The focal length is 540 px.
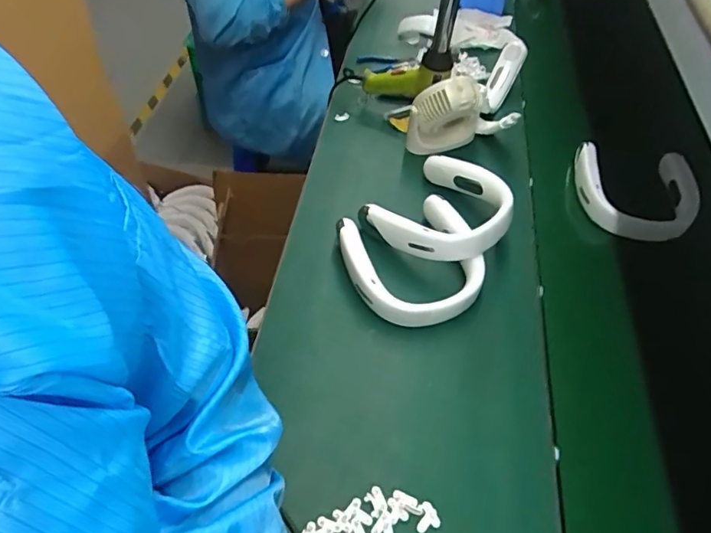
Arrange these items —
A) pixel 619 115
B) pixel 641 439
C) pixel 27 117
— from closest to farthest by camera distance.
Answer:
pixel 27 117
pixel 641 439
pixel 619 115

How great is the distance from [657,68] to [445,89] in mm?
542

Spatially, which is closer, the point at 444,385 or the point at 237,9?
the point at 444,385

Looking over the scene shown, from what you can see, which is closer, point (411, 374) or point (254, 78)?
point (411, 374)

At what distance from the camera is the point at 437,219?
828 millimetres

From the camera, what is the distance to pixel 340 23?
121.2 centimetres

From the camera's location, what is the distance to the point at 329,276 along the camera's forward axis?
2.670ft

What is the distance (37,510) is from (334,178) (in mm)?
790

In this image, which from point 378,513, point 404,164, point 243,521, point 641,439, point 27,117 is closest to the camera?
point 27,117

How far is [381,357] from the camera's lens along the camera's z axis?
713 millimetres

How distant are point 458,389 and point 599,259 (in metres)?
0.395

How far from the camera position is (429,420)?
660 mm

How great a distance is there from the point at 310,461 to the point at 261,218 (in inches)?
27.38

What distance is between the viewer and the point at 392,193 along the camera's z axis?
90.1cm

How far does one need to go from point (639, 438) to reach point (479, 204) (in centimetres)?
40.4

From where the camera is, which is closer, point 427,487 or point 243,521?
point 243,521

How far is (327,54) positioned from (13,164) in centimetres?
113.6

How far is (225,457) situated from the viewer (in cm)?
36.8

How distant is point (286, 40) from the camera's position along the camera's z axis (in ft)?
3.791

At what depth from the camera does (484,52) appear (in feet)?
3.563

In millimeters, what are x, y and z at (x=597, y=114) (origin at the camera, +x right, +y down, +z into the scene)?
(598, -376, 1279)

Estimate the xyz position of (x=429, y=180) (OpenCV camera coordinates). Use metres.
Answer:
(0.127, -0.146, 0.896)

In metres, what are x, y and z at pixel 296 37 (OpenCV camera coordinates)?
(-0.125, -0.498, 1.159)
